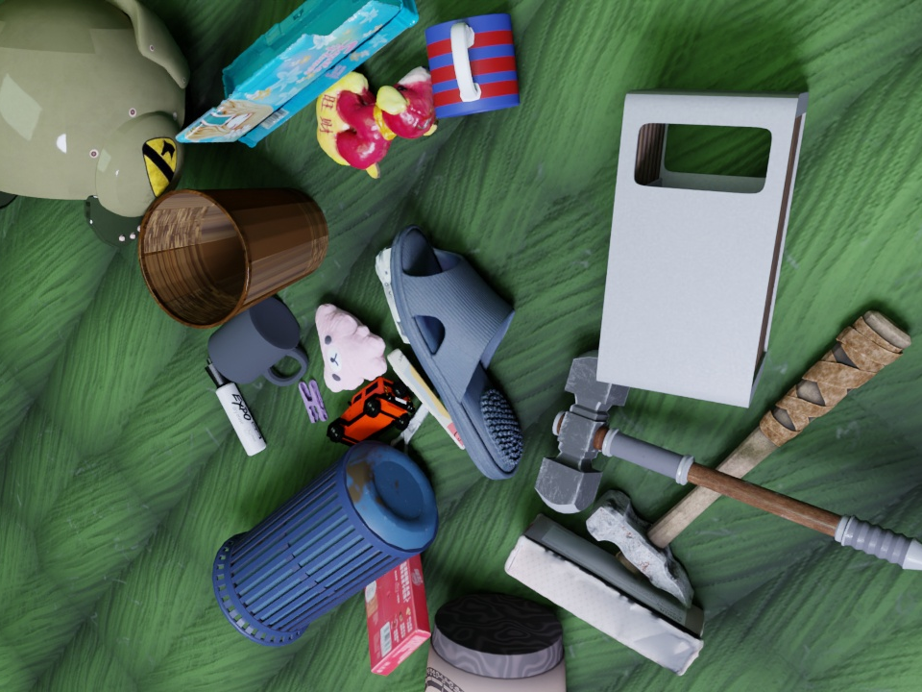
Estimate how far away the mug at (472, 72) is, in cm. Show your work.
Endpoints: (466, 17), (479, 113)
Real span ≈ 8.3 cm
Span in the image = sqrt((479 - 466)^2 + (113 - 17)^2) = 97 px
Focal length ≈ 880 px
Distance = focal length * real span / span in the image = 880 * 8.3 / 97 = 75.3 cm
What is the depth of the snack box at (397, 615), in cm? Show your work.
Endpoints: (418, 555), (374, 673)
Real span ≈ 13.6 cm
Span in the image = sqrt((418 - 374)^2 + (673 - 555)^2) = 126 px
Distance = focal length * real span / span in the image = 880 * 13.6 / 126 = 95.0 cm
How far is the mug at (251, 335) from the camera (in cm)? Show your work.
Endpoints: (207, 354), (307, 354)
Real span ≈ 11.2 cm
Span in the image = 307 - 207 = 100 px
Distance = focal length * real span / span in the image = 880 * 11.2 / 100 = 98.6 cm
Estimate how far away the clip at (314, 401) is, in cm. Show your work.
Endpoints: (303, 381), (316, 422)
Real span ≈ 5.0 cm
Span in the image = sqrt((316 - 303)^2 + (422 - 381)^2) = 43 px
Distance = focal length * real span / span in the image = 880 * 5.0 / 43 = 102.3 cm
